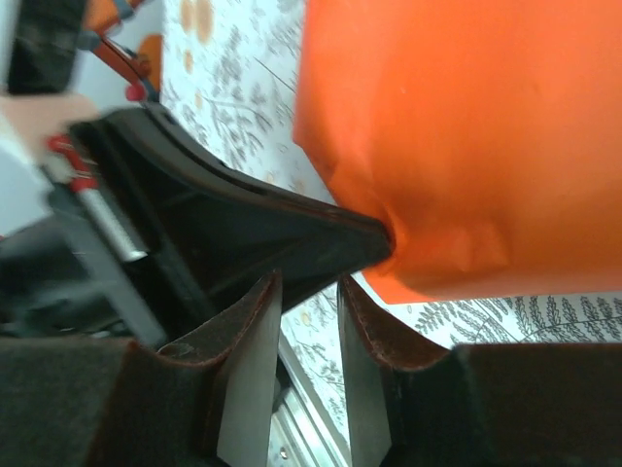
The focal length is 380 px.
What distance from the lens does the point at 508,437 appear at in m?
0.03

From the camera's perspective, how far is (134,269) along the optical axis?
0.469ft

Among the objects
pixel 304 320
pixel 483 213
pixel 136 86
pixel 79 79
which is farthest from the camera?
pixel 136 86

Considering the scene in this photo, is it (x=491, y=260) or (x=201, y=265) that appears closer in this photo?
(x=491, y=260)

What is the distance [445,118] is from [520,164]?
0.106 feet

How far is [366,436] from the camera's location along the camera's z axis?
6.9 centimetres

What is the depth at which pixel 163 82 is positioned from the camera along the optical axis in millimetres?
424

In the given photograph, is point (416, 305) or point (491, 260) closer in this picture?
point (491, 260)

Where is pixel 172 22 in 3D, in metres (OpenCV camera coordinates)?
(-0.136, -0.202, 0.366)

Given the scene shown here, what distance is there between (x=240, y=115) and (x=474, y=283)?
213 mm

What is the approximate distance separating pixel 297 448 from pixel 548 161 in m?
0.29

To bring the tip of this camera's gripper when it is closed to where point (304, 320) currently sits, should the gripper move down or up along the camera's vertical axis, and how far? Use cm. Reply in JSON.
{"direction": "down", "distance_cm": 4.1}

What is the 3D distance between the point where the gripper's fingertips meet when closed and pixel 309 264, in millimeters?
18

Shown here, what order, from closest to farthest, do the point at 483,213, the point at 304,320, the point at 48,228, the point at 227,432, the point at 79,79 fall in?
1. the point at 227,432
2. the point at 483,213
3. the point at 48,228
4. the point at 304,320
5. the point at 79,79

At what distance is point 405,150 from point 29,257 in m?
0.15

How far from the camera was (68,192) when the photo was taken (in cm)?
12.8

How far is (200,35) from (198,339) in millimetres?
309

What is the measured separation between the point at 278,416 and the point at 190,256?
23.5cm

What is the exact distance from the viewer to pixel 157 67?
1.587 ft

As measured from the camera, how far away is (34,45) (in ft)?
0.44

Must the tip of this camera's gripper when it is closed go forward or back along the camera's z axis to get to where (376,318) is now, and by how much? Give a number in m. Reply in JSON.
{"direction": "back", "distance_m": 0.052}

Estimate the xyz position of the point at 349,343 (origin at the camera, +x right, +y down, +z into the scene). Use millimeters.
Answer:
(9, 28, 96)

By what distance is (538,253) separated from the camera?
0.12m

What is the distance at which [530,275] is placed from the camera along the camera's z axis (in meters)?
0.12

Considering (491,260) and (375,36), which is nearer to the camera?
(491,260)

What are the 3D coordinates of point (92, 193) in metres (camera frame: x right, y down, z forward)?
(-0.075, -0.013, 0.130)

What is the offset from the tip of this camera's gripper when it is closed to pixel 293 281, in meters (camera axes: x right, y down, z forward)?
(-0.007, 0.003, 0.019)
